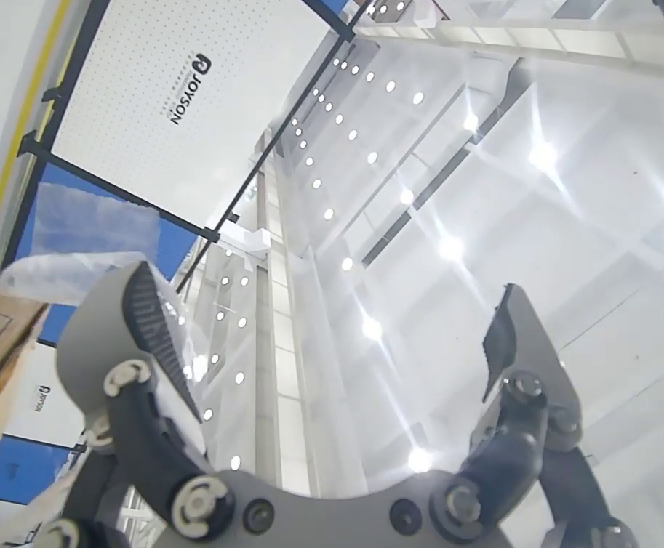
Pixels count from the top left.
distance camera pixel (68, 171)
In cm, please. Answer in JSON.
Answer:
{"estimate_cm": 199.2}
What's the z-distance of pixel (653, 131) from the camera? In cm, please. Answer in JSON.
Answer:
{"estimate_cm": 375.5}
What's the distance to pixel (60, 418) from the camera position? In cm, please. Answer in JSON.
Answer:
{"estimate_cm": 302.9}
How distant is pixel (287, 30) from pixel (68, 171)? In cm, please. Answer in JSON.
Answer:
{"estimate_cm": 149.9}
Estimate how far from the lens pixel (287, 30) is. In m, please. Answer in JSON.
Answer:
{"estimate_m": 1.780}
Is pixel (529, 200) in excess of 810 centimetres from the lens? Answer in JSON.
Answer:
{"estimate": false}
